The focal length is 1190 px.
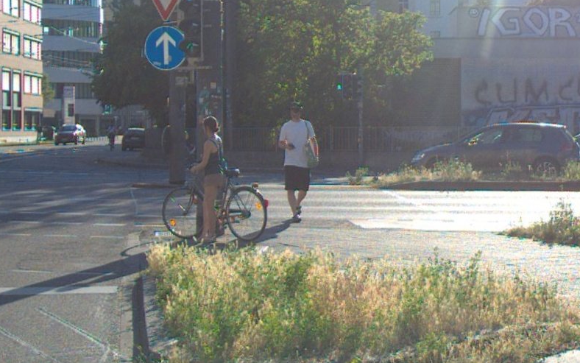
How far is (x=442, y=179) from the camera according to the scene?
25607 mm

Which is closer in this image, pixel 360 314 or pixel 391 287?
pixel 360 314

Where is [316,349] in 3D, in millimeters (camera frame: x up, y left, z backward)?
(-1017, -177, -7662)

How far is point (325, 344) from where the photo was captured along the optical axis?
771 centimetres

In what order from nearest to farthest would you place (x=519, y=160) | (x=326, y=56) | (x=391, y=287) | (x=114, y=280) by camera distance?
(x=391, y=287) < (x=114, y=280) < (x=519, y=160) < (x=326, y=56)

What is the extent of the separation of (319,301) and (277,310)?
452 mm

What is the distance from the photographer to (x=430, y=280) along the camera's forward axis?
9975mm

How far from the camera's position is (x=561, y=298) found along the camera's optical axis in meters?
9.51

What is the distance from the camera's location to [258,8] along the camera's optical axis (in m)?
44.0

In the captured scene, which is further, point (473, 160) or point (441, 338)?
point (473, 160)

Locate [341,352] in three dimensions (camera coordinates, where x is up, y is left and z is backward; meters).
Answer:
(-1.03, -0.33, -7.62)

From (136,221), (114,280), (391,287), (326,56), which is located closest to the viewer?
(391,287)

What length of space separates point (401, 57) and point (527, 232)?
2985cm

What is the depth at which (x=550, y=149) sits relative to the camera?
1097 inches

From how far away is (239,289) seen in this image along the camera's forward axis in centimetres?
922

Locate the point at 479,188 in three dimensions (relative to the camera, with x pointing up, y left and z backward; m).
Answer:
(-0.14, -4.01, -24.97)

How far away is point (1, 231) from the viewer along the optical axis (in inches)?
705

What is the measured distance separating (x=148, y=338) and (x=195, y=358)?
1.76 meters

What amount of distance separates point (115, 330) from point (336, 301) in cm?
205

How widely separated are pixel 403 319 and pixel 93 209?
45.9 feet

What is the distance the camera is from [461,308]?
28.7 feet

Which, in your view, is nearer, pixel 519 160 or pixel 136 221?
pixel 136 221

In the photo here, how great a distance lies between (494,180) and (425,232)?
8507 millimetres
